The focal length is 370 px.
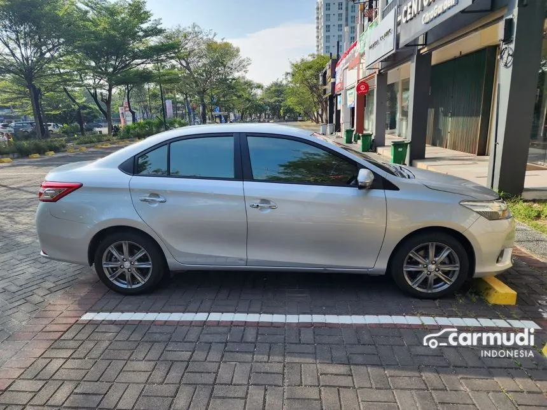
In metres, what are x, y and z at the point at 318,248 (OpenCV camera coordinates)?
(0.43, 0.43, 3.62)

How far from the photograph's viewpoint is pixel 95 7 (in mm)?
28984

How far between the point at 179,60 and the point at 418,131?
37.0 metres

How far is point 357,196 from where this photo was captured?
139 inches

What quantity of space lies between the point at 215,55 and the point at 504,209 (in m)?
45.4

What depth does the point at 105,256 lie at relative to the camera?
12.7ft

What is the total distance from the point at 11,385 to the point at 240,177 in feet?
7.96

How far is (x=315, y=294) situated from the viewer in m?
3.86

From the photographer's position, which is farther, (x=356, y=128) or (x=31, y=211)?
(x=356, y=128)

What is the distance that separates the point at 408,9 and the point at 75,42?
72.0 ft

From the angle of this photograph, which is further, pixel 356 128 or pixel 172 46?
pixel 172 46

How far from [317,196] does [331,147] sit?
0.57 m

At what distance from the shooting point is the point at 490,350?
2.93 meters

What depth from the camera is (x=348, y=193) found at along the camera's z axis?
3.54 m

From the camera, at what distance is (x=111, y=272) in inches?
154

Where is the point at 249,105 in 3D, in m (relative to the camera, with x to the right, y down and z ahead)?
(-5.15, -20.99, 78.56)

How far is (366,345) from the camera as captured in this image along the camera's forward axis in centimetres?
300

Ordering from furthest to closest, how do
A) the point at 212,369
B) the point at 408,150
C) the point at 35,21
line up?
the point at 35,21, the point at 408,150, the point at 212,369

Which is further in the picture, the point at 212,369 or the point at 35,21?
the point at 35,21

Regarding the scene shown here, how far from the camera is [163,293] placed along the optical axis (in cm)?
397

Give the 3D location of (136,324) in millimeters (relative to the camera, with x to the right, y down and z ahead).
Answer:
(-1246, 1087, 3396)

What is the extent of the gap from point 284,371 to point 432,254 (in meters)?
1.85

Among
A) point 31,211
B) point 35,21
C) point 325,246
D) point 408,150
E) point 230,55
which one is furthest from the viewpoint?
point 230,55
